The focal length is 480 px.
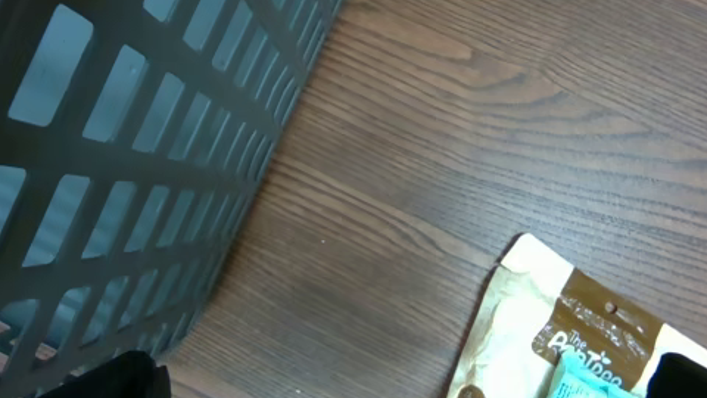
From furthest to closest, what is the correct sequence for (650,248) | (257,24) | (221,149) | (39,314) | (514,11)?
1. (514,11)
2. (650,248)
3. (221,149)
4. (257,24)
5. (39,314)

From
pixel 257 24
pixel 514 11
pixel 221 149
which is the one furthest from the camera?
pixel 514 11

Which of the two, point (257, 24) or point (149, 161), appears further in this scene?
point (257, 24)

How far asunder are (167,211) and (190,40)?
0.253 ft

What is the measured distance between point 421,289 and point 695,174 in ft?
0.66

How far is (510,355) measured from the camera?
0.29 meters

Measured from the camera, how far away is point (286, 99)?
306 mm

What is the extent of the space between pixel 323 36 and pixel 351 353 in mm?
213

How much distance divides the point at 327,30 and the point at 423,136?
0.10m

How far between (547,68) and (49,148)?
0.30 metres

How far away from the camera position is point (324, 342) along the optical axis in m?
0.33

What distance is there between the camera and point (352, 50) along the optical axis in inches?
13.52

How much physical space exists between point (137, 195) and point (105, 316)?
0.181ft

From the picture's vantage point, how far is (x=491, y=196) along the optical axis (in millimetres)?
322

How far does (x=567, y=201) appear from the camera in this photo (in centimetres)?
31.5

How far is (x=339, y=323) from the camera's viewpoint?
1.087ft

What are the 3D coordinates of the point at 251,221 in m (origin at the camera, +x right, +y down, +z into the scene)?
(-0.072, 0.016, 0.345)

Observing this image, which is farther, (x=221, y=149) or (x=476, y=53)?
(x=476, y=53)

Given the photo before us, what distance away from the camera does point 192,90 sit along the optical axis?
0.603 ft

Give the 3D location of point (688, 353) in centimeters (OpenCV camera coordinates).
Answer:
(22.2, 10.2, 29.5)

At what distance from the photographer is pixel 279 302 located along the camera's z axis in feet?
1.11

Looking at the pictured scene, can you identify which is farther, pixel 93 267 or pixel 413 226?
pixel 413 226

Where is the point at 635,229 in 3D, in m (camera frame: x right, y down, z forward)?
(0.191, 0.020, 0.307)
